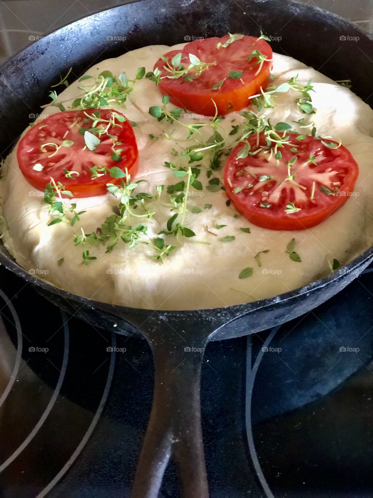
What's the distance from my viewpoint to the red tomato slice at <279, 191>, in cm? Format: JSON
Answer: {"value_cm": 46.0}
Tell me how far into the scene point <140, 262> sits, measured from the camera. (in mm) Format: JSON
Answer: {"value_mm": 453}
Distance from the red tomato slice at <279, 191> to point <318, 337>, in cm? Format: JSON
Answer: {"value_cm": 10.1}
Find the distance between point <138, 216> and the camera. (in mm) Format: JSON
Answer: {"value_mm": 470}
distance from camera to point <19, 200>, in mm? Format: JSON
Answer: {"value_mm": 497}
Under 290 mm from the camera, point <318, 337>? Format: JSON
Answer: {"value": false}
